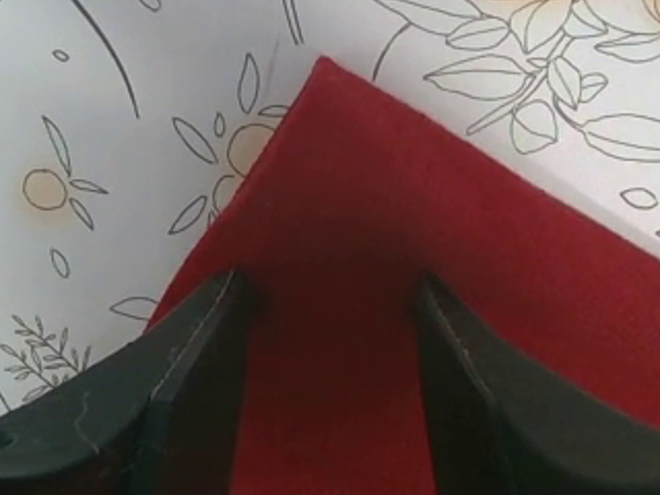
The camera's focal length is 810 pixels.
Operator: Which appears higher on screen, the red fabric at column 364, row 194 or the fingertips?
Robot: the red fabric at column 364, row 194
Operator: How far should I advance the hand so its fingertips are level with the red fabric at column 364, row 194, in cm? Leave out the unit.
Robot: 1
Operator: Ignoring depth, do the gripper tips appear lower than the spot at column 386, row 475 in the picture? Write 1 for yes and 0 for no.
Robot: 0
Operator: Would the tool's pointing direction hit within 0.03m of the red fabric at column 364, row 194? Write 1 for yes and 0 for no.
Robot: 1
